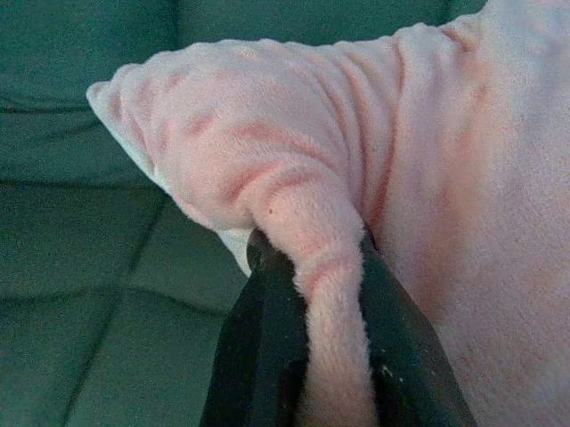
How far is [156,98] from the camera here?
0.393 ft

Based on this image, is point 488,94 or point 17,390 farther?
point 17,390

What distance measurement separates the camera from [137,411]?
419mm

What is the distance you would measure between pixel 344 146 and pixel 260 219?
0.044 meters

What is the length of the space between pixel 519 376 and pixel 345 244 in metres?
0.051

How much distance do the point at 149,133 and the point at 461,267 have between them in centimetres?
10.3

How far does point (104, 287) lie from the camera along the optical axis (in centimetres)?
55.2

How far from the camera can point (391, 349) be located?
5.7 cm

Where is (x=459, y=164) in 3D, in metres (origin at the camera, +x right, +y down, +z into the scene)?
(0.051, -0.015, 0.107)

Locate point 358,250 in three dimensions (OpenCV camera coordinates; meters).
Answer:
(0.013, 0.007, 0.066)

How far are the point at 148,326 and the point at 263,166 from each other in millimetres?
496

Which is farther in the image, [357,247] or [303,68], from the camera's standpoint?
[303,68]

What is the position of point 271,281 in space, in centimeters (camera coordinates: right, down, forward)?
(-0.3, 1.2, 6.4)

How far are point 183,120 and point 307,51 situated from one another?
6.0 centimetres

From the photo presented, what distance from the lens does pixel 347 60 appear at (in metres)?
0.129

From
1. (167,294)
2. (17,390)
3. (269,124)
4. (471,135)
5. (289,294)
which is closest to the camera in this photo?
(289,294)

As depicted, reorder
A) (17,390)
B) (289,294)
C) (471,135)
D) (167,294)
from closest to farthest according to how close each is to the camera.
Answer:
(289,294) → (471,135) → (17,390) → (167,294)

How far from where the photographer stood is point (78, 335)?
0.485 metres

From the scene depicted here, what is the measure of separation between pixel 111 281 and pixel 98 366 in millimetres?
142

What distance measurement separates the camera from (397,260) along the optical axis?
0.093m

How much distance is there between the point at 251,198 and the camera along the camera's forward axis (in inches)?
2.98

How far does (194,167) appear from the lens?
0.292ft

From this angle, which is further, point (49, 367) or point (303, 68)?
point (49, 367)
